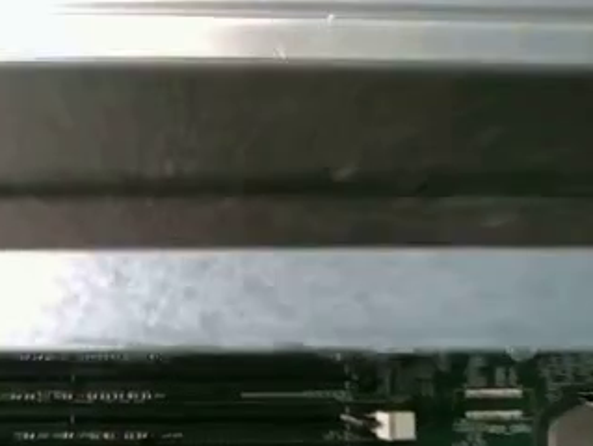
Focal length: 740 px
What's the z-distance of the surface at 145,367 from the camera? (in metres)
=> 0.185 m
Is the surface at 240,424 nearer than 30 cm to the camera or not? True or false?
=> true
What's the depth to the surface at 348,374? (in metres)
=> 0.195 m
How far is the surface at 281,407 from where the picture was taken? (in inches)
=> 7.6 in
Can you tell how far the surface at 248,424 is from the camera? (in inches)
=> 7.5 in
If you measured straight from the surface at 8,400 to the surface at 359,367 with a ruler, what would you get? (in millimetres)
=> 91 mm
